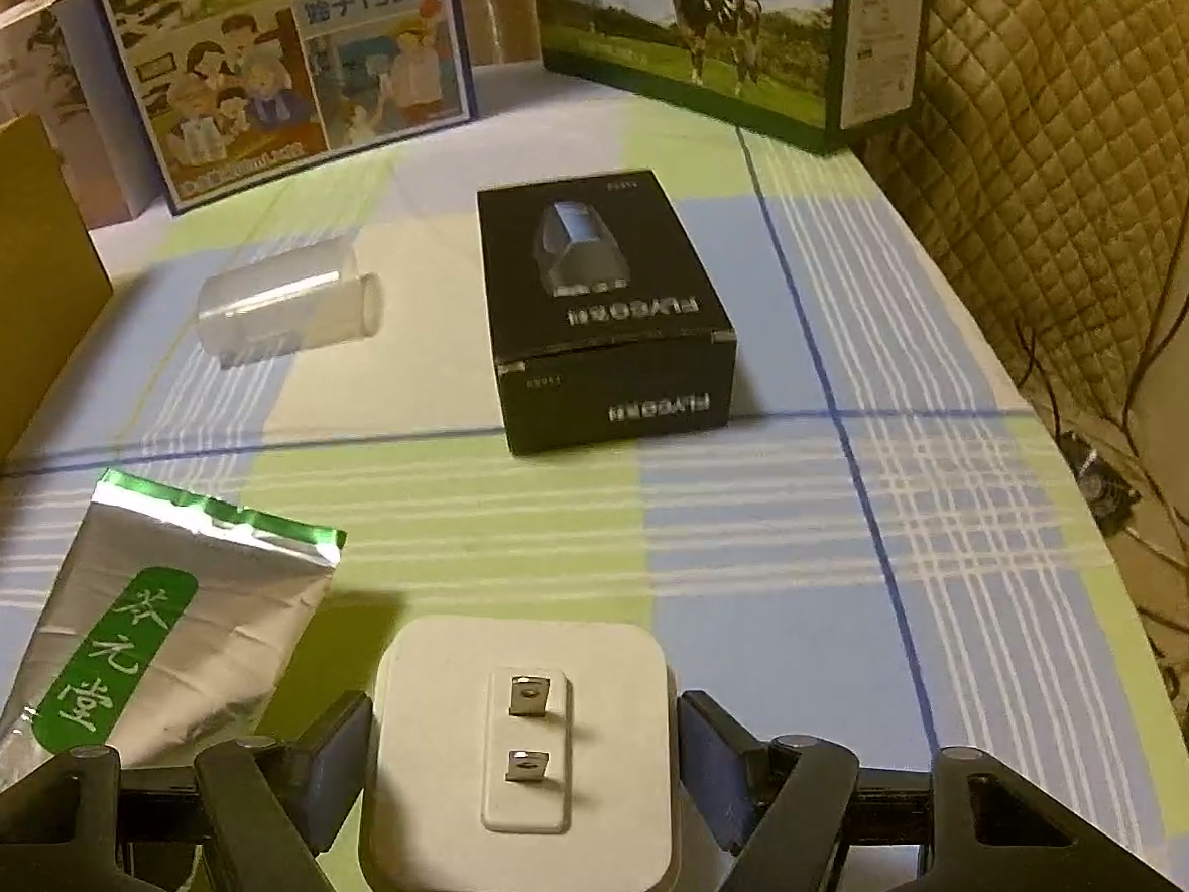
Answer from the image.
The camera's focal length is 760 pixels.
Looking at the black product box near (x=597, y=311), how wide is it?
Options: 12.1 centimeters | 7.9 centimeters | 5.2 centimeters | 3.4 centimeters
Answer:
7.9 centimeters
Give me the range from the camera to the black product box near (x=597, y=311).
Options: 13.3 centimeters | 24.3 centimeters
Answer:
24.3 centimeters
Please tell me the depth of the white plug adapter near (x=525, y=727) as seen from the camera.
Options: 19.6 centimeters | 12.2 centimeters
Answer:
12.2 centimeters
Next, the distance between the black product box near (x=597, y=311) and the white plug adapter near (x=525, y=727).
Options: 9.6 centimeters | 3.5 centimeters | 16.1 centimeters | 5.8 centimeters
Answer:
16.1 centimeters
